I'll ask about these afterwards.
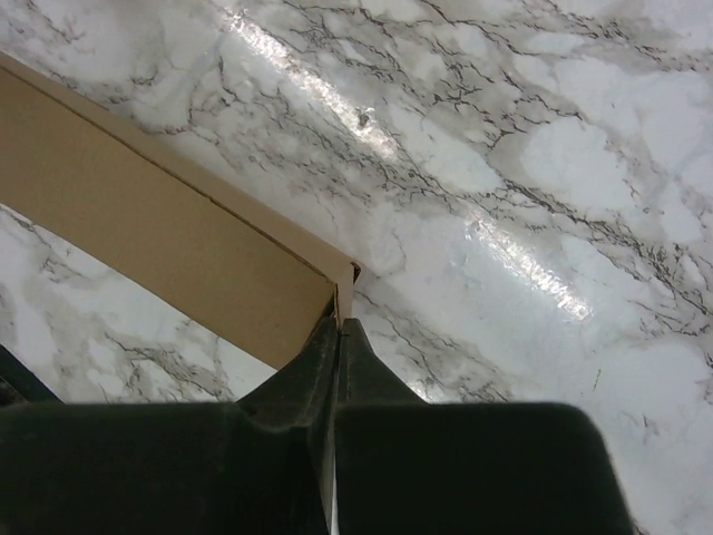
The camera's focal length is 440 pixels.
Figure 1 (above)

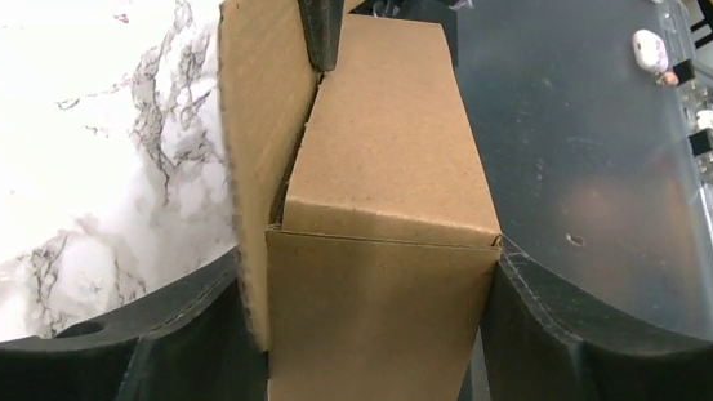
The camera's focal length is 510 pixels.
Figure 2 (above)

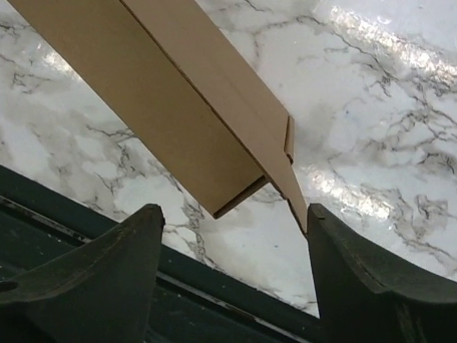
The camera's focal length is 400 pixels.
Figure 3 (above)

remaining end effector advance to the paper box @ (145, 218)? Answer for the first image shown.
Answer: Estimated 4.8 centimeters.
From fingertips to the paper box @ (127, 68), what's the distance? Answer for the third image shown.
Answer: Something like 8.5 centimeters.
